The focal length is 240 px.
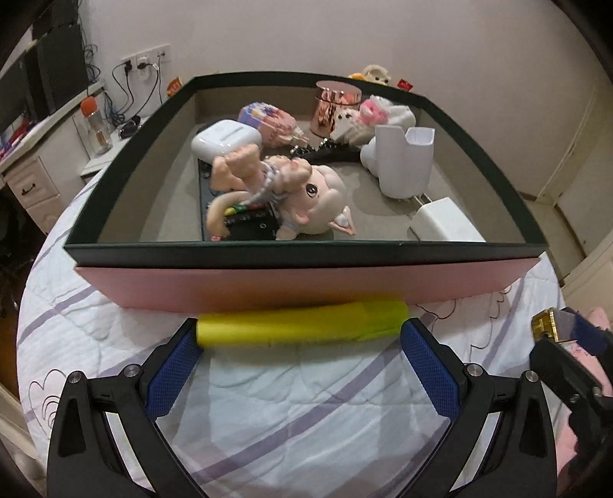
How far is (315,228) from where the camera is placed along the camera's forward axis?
0.124 metres

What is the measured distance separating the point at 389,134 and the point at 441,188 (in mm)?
98

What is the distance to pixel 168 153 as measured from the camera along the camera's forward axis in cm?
16.5

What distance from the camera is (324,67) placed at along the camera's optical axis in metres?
0.805

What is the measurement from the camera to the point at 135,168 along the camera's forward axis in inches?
4.70

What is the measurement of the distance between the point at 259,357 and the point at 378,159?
0.149 metres

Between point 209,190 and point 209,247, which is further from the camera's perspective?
point 209,190

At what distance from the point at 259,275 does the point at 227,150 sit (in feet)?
0.314

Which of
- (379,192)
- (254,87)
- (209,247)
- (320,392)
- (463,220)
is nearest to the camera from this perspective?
(209,247)

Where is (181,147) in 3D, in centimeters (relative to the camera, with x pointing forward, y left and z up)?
(18.8, 11.4, 9.9)

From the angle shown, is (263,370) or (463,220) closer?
(263,370)

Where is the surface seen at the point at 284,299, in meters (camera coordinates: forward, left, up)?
(0.099, 0.007, -0.020)

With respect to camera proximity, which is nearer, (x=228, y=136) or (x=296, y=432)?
(x=296, y=432)

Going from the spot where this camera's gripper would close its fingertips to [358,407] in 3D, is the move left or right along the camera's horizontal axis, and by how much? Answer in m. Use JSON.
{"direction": "right", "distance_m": 0.029}

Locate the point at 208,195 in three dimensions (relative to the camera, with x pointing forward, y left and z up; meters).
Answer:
(0.141, 0.059, 0.036)

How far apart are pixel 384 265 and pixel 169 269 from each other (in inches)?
3.16

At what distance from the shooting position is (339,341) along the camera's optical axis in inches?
4.47

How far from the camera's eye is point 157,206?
0.484 ft

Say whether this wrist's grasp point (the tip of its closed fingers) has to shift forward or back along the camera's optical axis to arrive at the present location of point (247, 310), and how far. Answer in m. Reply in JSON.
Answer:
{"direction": "back", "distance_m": 0.026}

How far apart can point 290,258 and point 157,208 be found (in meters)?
0.127

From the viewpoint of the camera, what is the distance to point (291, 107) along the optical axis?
0.232 metres

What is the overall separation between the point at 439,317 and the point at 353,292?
0.072 m

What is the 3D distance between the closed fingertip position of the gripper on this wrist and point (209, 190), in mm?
96

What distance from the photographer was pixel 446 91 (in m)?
0.876

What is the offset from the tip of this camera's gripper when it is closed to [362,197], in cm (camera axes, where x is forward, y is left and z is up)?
(3.9, -4.6, 7.5)

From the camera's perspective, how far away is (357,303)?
104 mm

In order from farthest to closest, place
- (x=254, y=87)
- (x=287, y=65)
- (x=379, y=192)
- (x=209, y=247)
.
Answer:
(x=287, y=65), (x=254, y=87), (x=379, y=192), (x=209, y=247)
